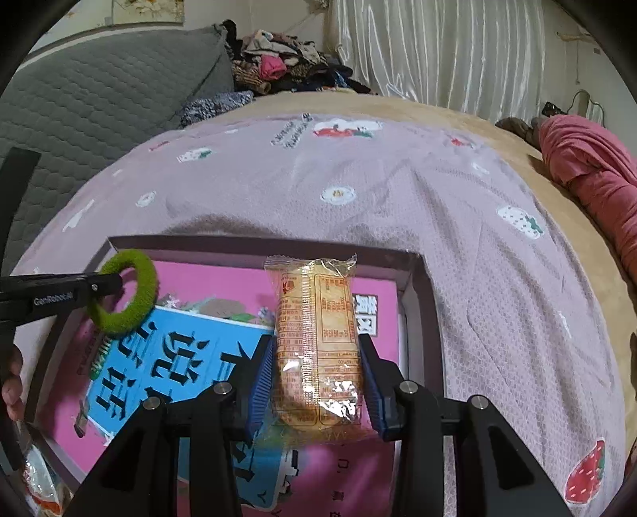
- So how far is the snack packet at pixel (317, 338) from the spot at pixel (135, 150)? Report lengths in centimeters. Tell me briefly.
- approx 76.5 cm
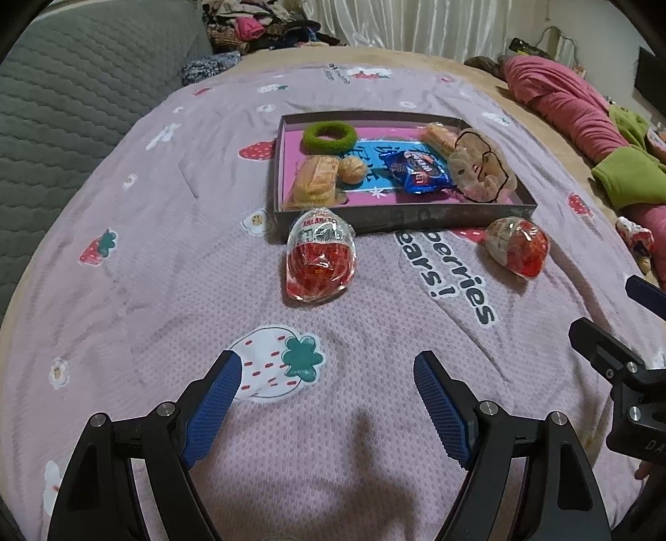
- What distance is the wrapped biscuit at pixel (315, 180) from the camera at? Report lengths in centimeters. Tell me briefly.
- Maybe 23.8 cm.
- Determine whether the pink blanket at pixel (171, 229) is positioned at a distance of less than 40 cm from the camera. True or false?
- True.
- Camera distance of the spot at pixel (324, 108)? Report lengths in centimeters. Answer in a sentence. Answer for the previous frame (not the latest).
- It's about 65.9 cm away.
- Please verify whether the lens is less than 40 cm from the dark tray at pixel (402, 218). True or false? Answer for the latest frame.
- True.
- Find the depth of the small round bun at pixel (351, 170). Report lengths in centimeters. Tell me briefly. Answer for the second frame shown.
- About 27.5 cm.
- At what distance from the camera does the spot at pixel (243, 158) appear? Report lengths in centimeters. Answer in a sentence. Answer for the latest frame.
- I'd estimate 33.1 cm.
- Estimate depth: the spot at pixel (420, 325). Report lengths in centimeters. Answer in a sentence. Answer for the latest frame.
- It's 19.0 cm away.
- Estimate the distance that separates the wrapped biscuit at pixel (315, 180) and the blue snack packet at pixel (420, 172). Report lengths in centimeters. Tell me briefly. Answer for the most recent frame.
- Just about 11.8 cm.
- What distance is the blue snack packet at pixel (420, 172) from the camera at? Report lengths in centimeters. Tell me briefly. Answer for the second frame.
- Estimated at 26.7 cm.
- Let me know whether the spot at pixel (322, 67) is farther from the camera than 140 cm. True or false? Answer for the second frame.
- False.
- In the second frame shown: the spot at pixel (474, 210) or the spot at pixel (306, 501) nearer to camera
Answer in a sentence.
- The spot at pixel (306, 501) is in front.
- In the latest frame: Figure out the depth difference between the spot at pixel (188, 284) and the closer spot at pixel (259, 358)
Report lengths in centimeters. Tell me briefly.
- 3.5 cm.
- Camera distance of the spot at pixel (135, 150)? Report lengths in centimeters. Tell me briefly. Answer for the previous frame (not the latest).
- Estimated at 49.0 cm.
